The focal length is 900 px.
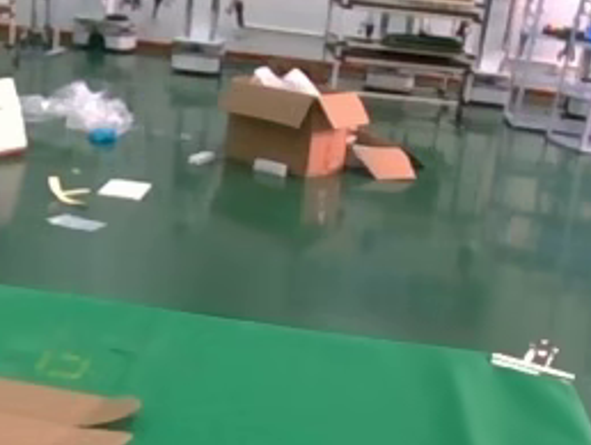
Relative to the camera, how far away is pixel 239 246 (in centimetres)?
338.6

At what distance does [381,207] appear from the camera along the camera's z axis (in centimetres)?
410.1

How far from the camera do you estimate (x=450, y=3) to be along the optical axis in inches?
242.21

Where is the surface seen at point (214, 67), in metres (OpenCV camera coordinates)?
(-0.595, -1.116, 6.602)

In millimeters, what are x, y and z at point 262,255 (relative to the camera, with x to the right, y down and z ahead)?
(-125, 126, 3333)

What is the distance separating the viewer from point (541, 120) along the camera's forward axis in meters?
6.118

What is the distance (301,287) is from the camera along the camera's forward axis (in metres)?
3.087

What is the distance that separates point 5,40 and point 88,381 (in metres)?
6.276

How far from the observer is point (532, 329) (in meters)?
2.974

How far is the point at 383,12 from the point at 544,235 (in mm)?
2897

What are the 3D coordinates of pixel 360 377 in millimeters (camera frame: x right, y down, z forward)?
(55, 131, 755)

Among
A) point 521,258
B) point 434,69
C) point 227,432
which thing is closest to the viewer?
point 227,432

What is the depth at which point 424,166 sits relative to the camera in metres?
4.926

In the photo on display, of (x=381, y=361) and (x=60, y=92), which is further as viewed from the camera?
(x=60, y=92)

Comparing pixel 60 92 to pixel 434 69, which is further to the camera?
pixel 434 69

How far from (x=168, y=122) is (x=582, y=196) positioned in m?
2.299

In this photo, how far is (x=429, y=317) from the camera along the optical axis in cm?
297.5

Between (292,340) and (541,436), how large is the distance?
23.4 cm

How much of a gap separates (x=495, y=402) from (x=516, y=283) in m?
2.734

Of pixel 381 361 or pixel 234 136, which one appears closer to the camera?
pixel 381 361

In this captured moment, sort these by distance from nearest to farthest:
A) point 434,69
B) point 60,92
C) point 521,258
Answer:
point 521,258 → point 60,92 → point 434,69

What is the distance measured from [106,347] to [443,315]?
2357mm

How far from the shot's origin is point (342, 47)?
6393 millimetres
